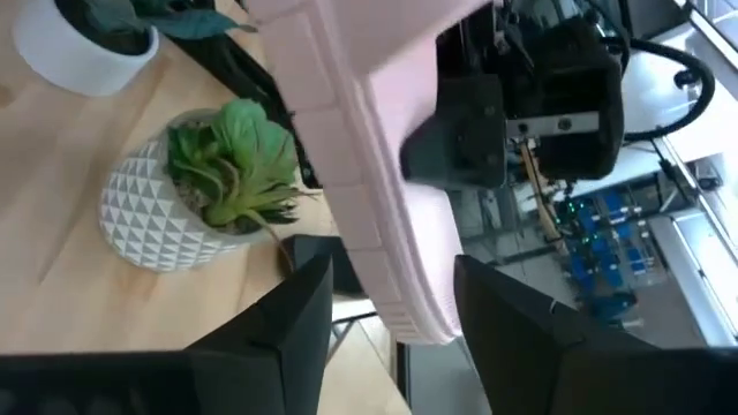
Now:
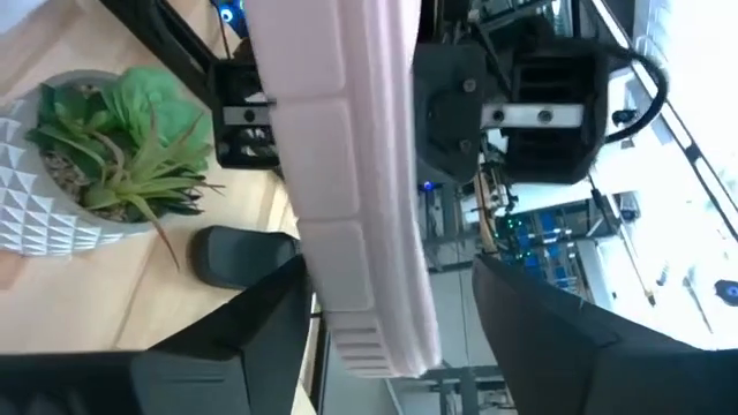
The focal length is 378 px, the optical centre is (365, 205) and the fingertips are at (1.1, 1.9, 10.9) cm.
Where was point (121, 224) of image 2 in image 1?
[235, 236]
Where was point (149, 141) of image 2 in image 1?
[255, 161]
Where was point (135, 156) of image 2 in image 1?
[244, 175]
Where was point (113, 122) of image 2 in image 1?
[222, 150]
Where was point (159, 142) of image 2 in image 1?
[260, 161]
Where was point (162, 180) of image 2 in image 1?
[265, 194]
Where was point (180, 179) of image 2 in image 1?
[279, 192]
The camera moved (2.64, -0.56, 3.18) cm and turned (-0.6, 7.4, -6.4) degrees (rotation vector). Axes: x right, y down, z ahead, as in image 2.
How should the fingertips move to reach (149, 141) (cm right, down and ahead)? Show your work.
In image 1: (255, 161)
Lens distortion: small
Corrected for the turn = (255, 161) rotated by (0.6, -7.4, 6.4) degrees = (206, 139)
Disparity in x = 206 - 149 = 57 px
Pixels from centre = 206 - 365 = -159 px
Depth = (focal length * move right - pixels from centre * move ahead) / disparity = (378 * 2.64 - (-159) * 3.18) / 57 = (997.92 - (-505.62)) / 57 = 1503.54 / 57 = 26.4 cm
Right of the camera ≈ -15.3 cm
Down from the camera ≈ -4.5 cm
Offset = (right, down, depth) - fingertips = (-15.3, -4.5, 26.4) - (1.1, 1.9, 10.9) = (-16.4, -6.4, 15.5) cm
Would closing now pinch that exact spot? no
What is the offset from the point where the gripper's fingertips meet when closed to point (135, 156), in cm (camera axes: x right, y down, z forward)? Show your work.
In image 1: (244, 175)
Lens distortion: small
Corrected for the turn = (244, 175) rotated by (0.6, -7.4, 6.4) degrees = (192, 153)
Disparity in x = 192 - 135 = 57 px
Pixels from centre = 192 - 365 = -173 px
Depth = (focal length * move right - pixels from centre * move ahead) / disparity = (378 * 2.64 - (-173) * 3.18) / 57 = (997.92 - (-550.14)) / 57 = 1548.06 / 57 = 27.2 cm
Right of the camera ≈ -16.8 cm
Down from the camera ≈ -3.6 cm
Offset = (right, down, depth) - fingertips = (-16.8, -3.6, 27.2) - (1.1, 1.9, 10.9) = (-17.9, -5.5, 16.3) cm
Would closing now pinch that exact spot? no
